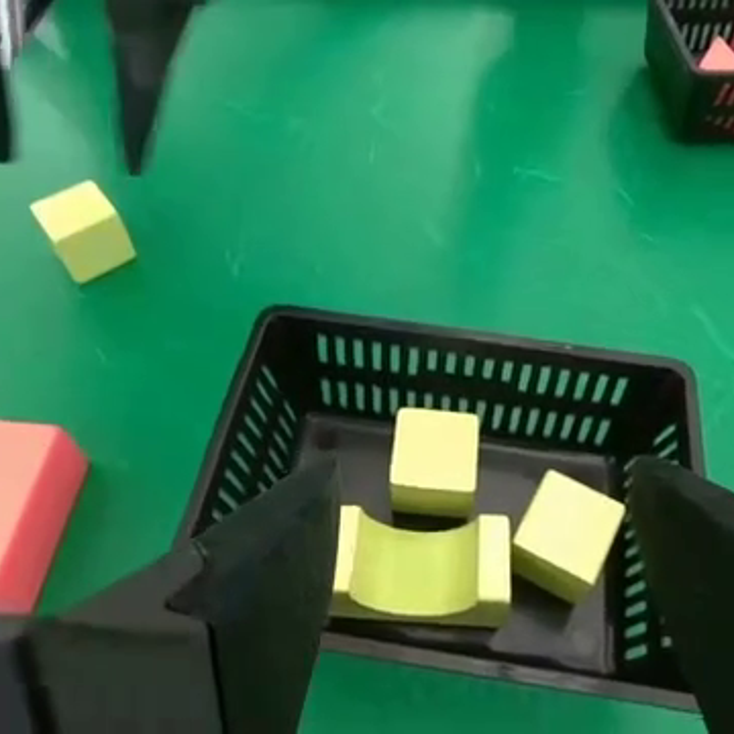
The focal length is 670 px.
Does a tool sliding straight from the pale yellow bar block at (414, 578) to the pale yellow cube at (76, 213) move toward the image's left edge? yes
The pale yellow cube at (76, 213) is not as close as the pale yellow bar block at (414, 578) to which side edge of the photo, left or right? right
